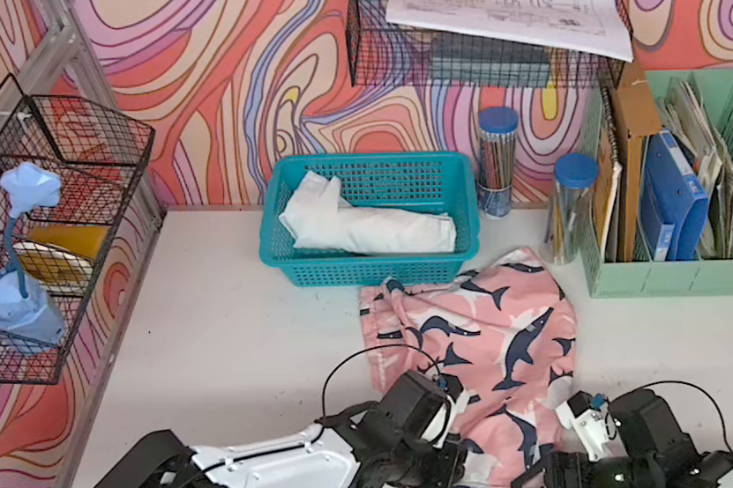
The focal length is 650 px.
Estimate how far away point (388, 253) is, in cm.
110.4
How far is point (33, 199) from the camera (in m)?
0.583
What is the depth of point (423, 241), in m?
1.086
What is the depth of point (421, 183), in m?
1.208
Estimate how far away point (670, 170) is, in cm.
98.3
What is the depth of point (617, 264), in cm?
104.3
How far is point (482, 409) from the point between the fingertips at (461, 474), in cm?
10.8
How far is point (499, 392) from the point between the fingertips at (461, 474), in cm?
14.7
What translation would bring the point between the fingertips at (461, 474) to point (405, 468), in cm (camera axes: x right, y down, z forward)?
-7.0, -5.1, -13.9
